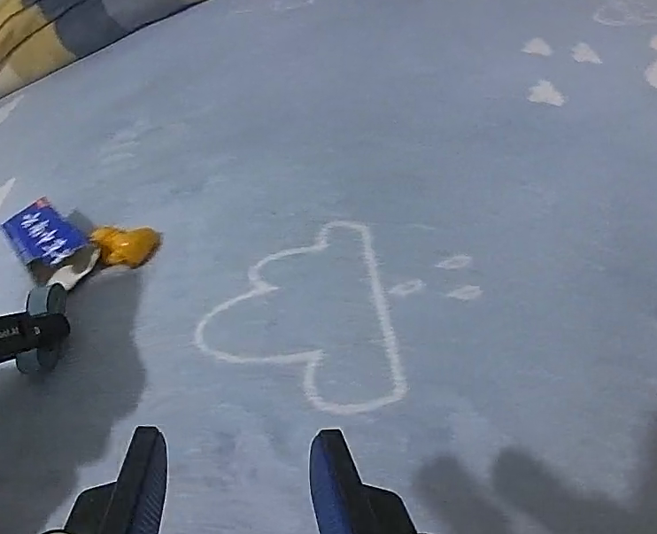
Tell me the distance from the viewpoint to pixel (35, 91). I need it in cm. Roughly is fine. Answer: Approximately 76 cm
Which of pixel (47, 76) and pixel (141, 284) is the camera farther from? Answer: Pixel (47, 76)
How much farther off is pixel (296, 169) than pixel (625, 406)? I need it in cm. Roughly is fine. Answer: Approximately 18 cm
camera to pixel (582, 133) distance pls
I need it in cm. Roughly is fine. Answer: Approximately 33 cm
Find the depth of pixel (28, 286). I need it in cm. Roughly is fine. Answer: Approximately 39 cm
